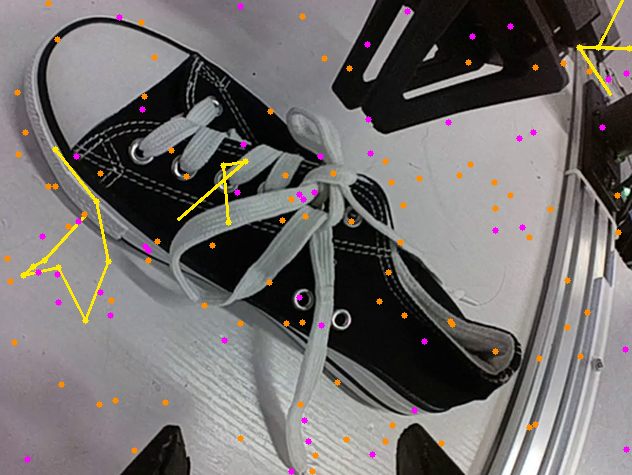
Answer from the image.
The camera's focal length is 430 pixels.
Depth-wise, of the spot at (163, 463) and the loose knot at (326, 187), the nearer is the spot at (163, 463).
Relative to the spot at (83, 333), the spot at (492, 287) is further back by 120 mm.
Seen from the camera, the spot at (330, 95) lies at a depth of 247 mm.
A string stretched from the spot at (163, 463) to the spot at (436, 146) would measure 259 mm.
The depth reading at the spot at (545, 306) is 289 mm.
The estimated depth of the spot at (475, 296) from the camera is 260 mm.
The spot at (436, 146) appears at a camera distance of 281 mm.
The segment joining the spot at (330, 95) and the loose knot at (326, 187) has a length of 110 mm.
